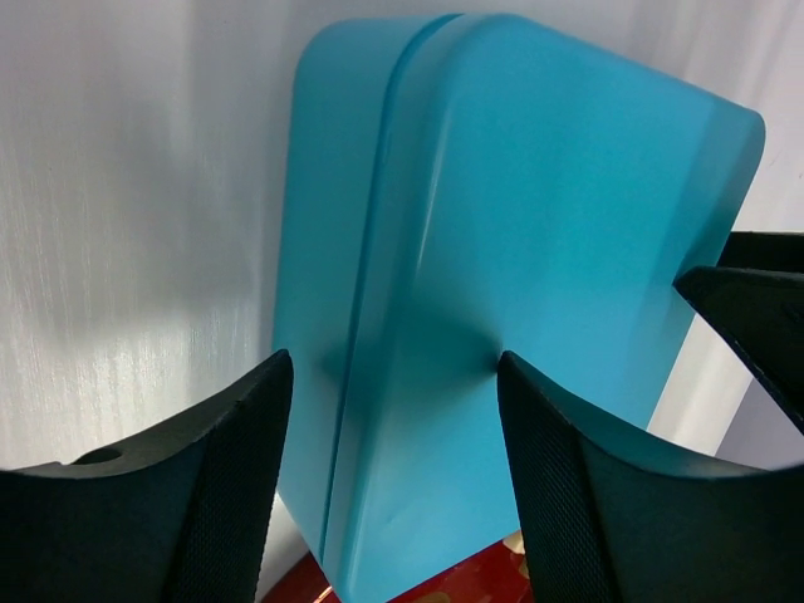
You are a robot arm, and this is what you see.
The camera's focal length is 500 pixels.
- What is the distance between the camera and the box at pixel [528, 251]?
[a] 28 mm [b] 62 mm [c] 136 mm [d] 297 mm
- c
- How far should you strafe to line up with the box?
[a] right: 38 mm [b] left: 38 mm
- a
